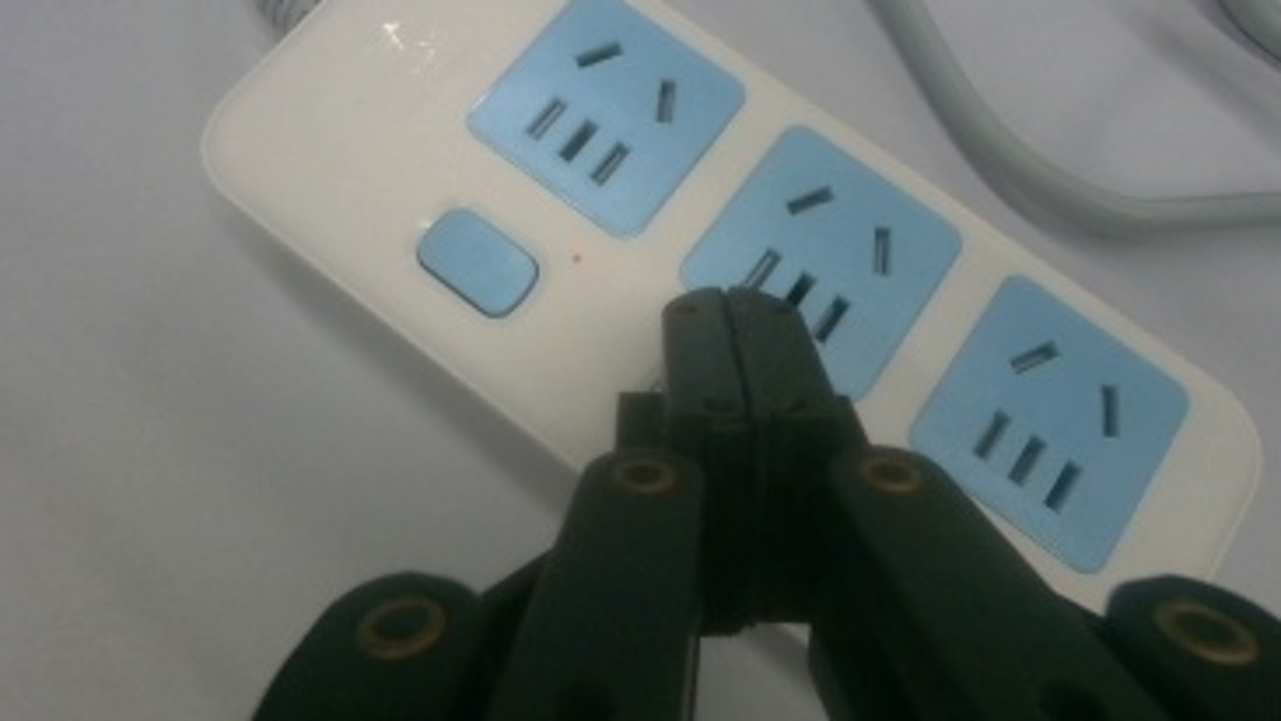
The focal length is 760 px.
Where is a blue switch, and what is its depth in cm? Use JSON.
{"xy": [481, 264], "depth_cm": 11.7}
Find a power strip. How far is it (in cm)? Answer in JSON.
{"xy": [446, 127], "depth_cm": 12.2}
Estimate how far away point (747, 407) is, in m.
0.078
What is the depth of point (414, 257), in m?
0.117
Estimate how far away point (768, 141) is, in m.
0.124
